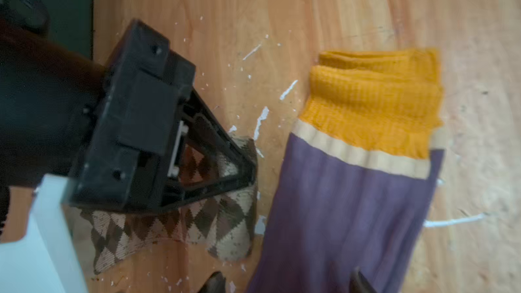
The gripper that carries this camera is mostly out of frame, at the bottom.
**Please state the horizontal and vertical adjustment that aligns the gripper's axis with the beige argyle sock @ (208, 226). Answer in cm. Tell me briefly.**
The gripper should go 5.6 cm left and 3.6 cm down.

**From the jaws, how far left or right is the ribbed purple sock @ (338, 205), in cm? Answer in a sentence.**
The off-center distance of the ribbed purple sock @ (338, 205) from the gripper centerline is 3.7 cm right.

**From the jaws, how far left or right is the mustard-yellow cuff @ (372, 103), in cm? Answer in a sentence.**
The off-center distance of the mustard-yellow cuff @ (372, 103) from the gripper centerline is 5.6 cm right.

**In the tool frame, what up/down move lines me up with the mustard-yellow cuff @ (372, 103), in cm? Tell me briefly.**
Move the gripper 5.4 cm up.

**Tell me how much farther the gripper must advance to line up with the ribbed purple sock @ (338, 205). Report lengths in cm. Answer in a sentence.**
In the pointing direction, the distance still to close between the jaws and the ribbed purple sock @ (338, 205) is 5.2 cm.

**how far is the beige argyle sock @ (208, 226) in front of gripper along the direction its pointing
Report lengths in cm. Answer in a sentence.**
Moving straight along its axis, the tool tip reaches the level of the beige argyle sock @ (208, 226) after 7.1 cm.

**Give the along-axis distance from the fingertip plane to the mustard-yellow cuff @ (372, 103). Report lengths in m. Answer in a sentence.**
Along the gripper's pointing direction, the mustard-yellow cuff @ (372, 103) lies ahead of the fingertips by 0.073 m.

